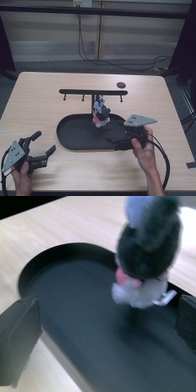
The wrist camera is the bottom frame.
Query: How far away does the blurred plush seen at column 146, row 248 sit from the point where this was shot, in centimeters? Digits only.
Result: 13.7
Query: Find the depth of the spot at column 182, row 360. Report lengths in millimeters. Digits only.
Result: 193
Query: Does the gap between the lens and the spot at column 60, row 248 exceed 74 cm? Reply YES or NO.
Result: NO
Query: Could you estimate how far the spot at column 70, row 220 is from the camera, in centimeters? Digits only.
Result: 42.2
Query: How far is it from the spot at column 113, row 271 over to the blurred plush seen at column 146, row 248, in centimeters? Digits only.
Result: 15.5
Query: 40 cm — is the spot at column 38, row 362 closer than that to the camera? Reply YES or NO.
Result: YES
